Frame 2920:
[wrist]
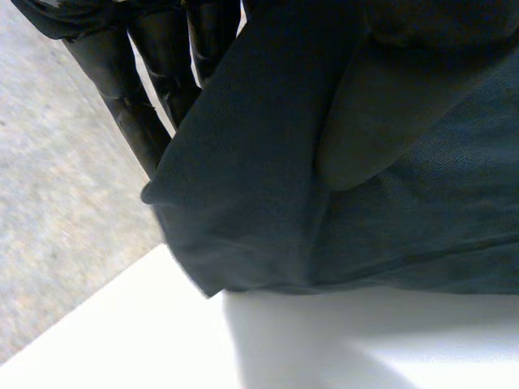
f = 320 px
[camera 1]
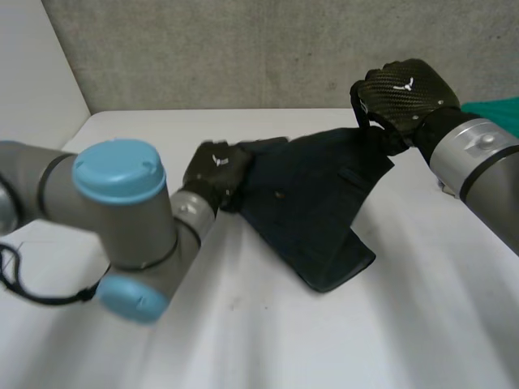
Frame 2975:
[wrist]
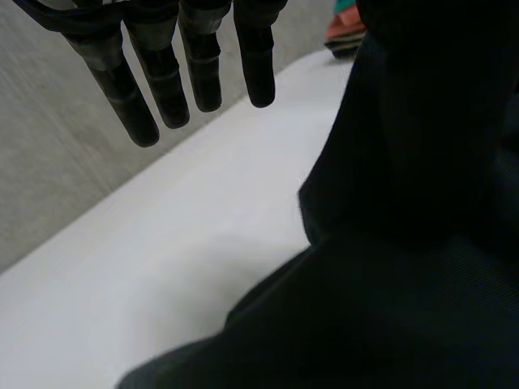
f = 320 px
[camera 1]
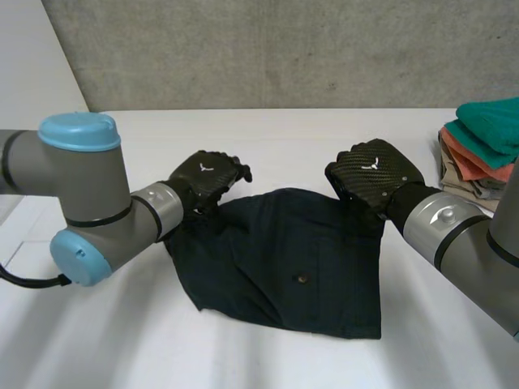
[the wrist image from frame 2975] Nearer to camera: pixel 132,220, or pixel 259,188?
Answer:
pixel 259,188
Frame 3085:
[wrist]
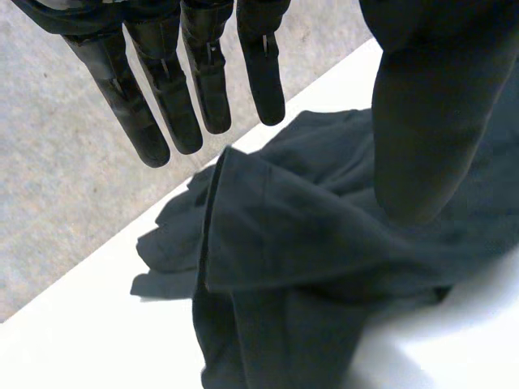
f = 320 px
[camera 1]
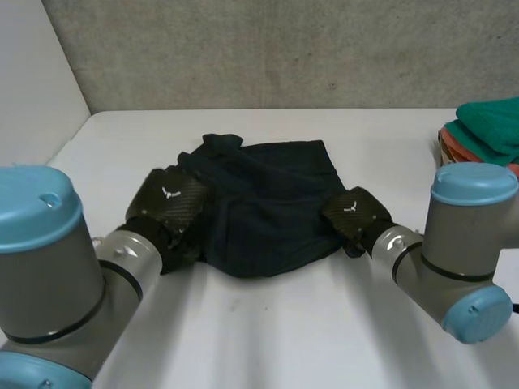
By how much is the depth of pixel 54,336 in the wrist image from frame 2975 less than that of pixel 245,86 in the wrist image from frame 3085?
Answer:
48.0 cm
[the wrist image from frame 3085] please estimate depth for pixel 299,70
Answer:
roughly 82.6 cm
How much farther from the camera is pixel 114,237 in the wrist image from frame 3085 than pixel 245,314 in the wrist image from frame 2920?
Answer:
37.9 cm
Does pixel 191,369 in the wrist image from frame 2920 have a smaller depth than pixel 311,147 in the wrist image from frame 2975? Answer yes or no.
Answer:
yes
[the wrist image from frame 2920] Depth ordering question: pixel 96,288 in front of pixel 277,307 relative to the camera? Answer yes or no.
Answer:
no
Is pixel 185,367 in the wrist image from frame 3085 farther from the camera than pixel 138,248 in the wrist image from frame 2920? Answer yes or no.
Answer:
no
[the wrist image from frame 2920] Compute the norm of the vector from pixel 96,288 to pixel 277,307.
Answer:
roughly 43.6 cm
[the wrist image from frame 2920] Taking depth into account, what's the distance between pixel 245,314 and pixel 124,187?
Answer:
roughly 40.1 cm
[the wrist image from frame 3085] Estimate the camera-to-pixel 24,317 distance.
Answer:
roughly 57.3 cm
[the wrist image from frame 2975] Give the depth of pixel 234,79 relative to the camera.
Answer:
roughly 76.3 cm
